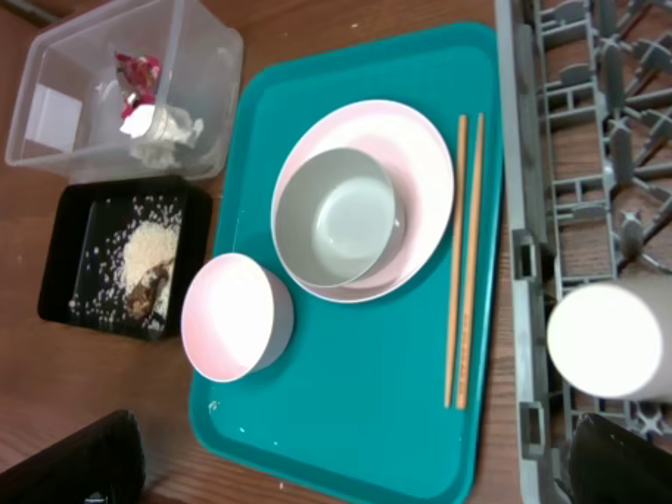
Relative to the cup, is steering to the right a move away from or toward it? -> Toward.
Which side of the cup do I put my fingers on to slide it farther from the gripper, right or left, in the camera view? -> Left.
